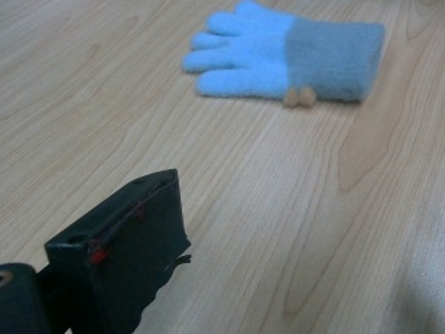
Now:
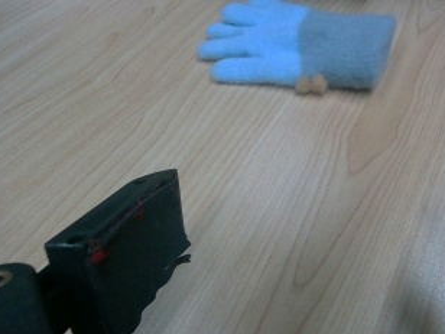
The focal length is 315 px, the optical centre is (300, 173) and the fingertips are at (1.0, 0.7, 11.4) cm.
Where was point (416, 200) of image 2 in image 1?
[410, 218]
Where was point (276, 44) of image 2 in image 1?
[263, 54]
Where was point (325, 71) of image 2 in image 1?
[314, 83]
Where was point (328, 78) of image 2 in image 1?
[317, 90]
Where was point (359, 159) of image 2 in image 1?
[350, 176]
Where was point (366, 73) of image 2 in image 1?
[355, 84]
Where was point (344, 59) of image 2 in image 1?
[333, 70]
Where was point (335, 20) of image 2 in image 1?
[323, 29]
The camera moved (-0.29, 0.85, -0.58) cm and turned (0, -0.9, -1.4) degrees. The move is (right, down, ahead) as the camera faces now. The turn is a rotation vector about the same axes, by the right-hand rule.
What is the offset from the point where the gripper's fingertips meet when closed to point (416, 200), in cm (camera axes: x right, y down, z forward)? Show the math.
Match in image 1: (410, 218)
Lens distortion: small
Corrected for the turn = (410, 218) rotated by (0, 0.9, 1.4) degrees = (414, 221)
Shift in y = 221 - 200 = 21 px
Pixels from centre = 221 - 173 = 48 px
Depth = (focal length * move down - pixels from centre * move ahead) / shift = (315 * 0.85 - 48 * (-0.58)) / 21 = (267.75 - (-27.84)) / 21 = 295.59 / 21 = 14.1 cm
Right of the camera = (x - centre x) * depth / focal length = (416 - 300) * 14.1 / 315 = 5.2 cm
Down from the camera = (y - centre y) * depth / focal length = (200 - 173) * 14.1 / 315 = 1.2 cm
From the fingertips = (right, down, depth) - fingertips = (5.2, 1.2, 14.1) - (1.0, 0.7, 11.4) = (4.2, 0.5, 2.7) cm
Between the fingers? no
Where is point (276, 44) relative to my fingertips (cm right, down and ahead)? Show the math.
Match in image 1: (263, 54)
Lens distortion: small
Corrected for the turn = (263, 54) rotated by (0, 0.9, 1.4) degrees = (271, 53)
Shift in y = 53 - 44 = 9 px, too small to triangulate
Depth ≈ 19.9 cm
Right of the camera = (x - centre x) * depth / focal length = (276 - 300) * 19.9 / 315 = -1.5 cm
Down from the camera = (y - centre y) * depth / focal length = (44 - 173) * 19.9 / 315 = -8.1 cm
From the fingertips = (right, down, depth) - fingertips = (-1.5, -8.1, 19.9) - (1.0, 0.7, 11.4) = (-2.5, -8.8, 8.5) cm
Between the fingers? no
